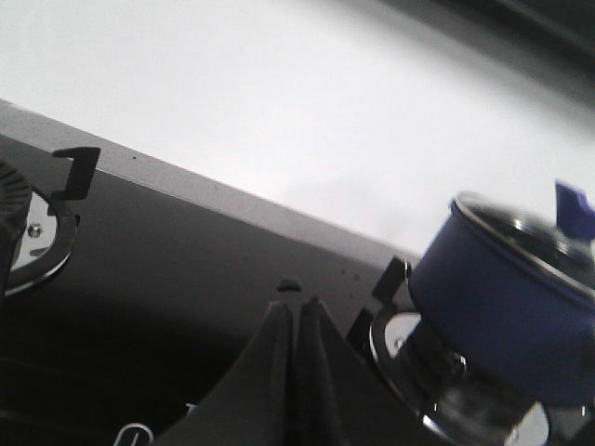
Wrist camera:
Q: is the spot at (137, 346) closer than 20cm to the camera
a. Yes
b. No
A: b
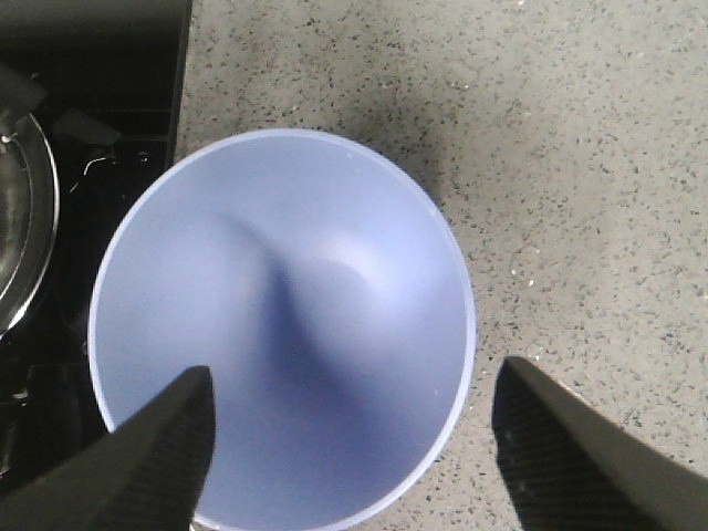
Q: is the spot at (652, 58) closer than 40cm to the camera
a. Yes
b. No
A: a
